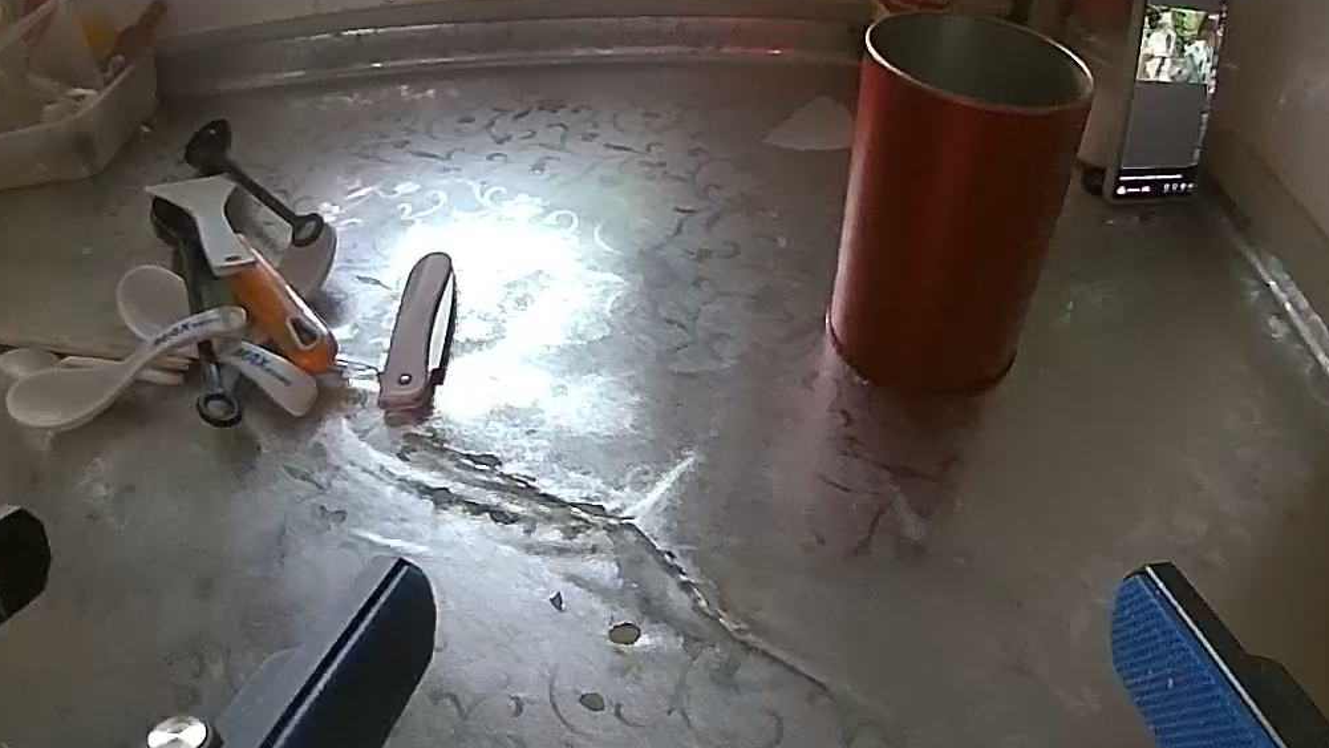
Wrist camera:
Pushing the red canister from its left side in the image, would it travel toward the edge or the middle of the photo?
The edge.
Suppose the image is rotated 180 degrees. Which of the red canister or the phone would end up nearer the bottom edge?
The phone.
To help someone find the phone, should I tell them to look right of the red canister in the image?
Yes.
